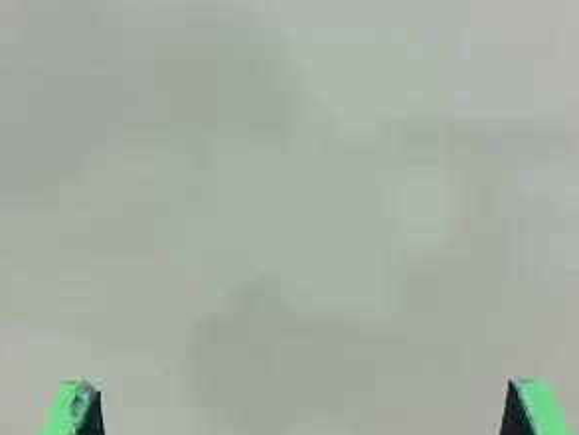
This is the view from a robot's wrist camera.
### How far is the point at (230,254) from me, looking through this camera (millimetres)? No need to be exact.
265

### I'd like the distance from the camera to the point at (441,348). Use millimetres. No need to be exact.
277

### How far does the point at (78,141) lie from the point of view of this shot (millimetres)? No need to be exact.
259

### What's the depth of the point at (222,20) in this frame (millimetres)? No need to be exact.
273

### please estimate depth for the point at (487,129)
Use millimetres. No need to be exact.
289

